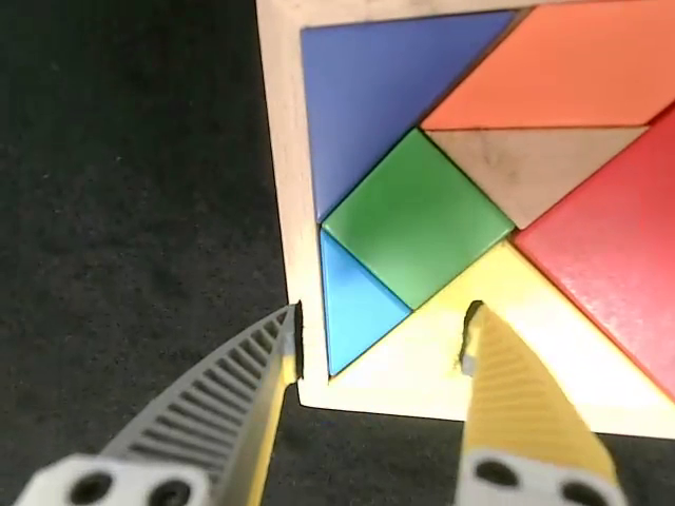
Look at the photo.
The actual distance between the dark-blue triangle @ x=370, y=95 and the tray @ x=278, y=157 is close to 1.1 inches.
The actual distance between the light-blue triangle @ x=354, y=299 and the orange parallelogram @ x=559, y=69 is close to 3.0 inches.
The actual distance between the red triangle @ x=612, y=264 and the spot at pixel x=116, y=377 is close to 6.6 inches.
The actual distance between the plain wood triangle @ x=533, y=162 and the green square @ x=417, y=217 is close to 1.2 inches.
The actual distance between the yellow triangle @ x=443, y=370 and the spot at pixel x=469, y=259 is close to 1.5 inches.
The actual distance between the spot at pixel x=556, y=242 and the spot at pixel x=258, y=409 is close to 3.3 inches.
